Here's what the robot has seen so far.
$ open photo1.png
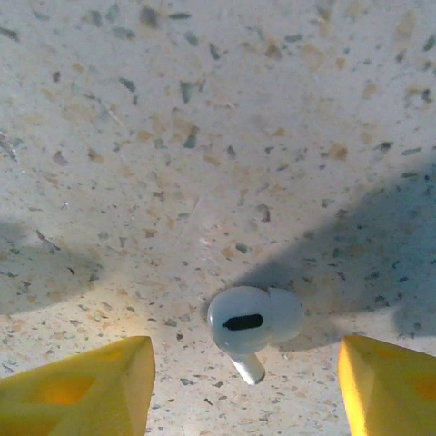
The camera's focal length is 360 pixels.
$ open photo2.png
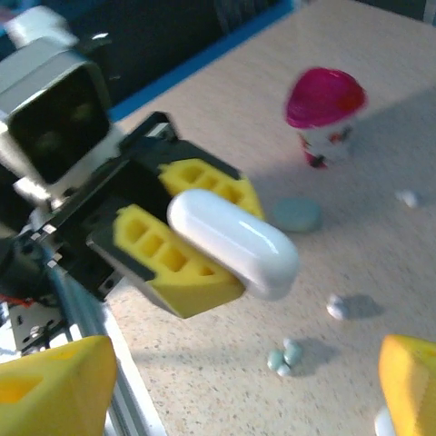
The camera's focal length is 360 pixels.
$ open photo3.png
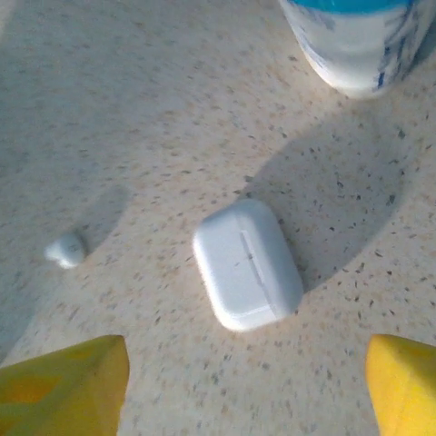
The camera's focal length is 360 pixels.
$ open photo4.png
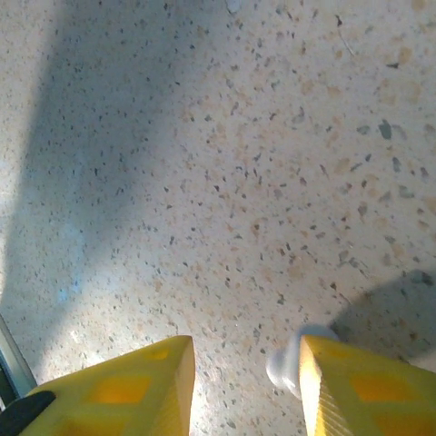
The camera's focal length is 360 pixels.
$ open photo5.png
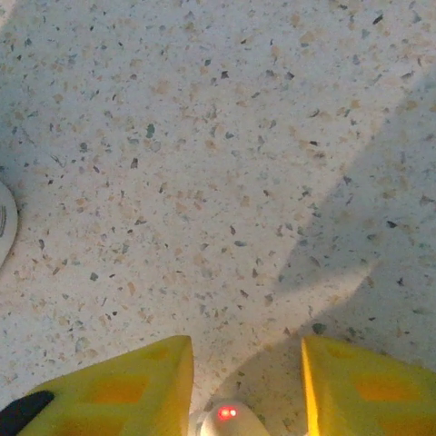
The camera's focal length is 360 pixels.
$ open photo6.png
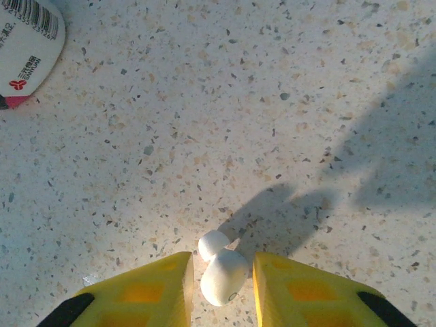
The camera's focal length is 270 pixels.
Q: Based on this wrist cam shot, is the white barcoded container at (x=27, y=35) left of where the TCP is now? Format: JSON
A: {"estimate": true}
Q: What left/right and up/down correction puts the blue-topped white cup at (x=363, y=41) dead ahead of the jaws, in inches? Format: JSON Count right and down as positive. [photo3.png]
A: {"right_in": 1.5, "down_in": -2.9}
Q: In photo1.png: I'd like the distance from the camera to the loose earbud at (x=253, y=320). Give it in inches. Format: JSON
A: {"estimate_in": 3.2}
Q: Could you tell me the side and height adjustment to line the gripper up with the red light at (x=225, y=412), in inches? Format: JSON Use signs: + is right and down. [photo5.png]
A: {"right_in": -0.2, "down_in": 0.7}
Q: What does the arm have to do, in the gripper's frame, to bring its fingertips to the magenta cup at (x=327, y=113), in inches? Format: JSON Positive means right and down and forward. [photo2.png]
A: {"right_in": 3.9, "down_in": 0.0, "forward_in": 14.3}
